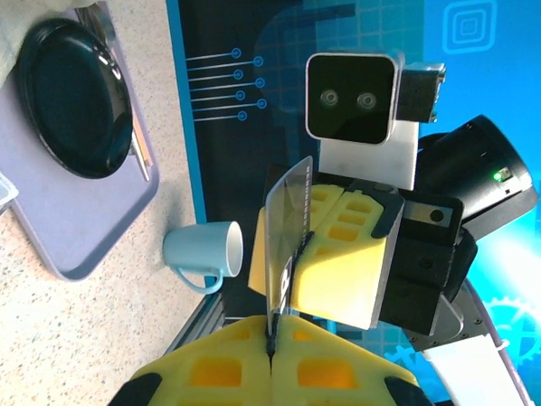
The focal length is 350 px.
Point (115, 126) sits 0.389 m from the camera.
From the lens, point (40, 362) is about 0.302 m away.
The estimated distance from point (40, 362) to point (77, 125) is 0.218 m.
Of point (535, 91) and point (77, 125), the one sitting further away is point (535, 91).
The distance between the lens and point (173, 275) is 0.554 m.
